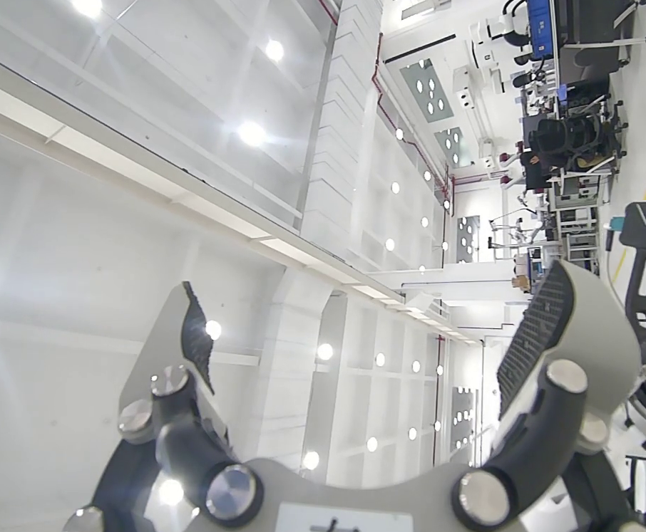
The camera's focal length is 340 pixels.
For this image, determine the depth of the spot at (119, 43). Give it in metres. 3.335 m
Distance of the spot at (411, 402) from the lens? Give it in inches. 231.5 in
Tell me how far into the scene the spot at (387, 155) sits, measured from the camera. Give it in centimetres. 609.7 cm
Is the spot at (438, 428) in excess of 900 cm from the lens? no
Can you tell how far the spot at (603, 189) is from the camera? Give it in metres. 4.534 m
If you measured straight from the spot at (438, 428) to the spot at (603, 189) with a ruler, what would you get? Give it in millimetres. 4769 mm
